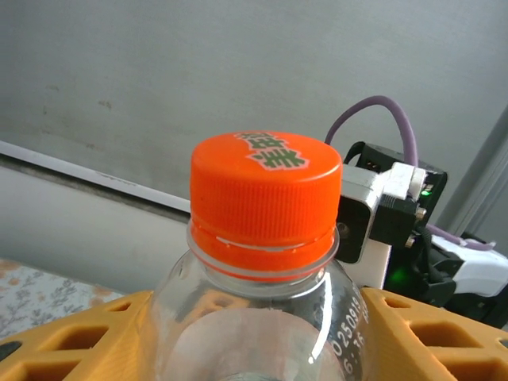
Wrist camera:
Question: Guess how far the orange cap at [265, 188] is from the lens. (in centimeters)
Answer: 5.9 centimeters

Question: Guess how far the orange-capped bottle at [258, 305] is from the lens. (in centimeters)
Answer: 6.7 centimeters

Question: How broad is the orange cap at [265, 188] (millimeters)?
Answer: 32 millimeters

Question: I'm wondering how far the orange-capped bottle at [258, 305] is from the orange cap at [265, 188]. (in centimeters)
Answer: 2.6 centimeters

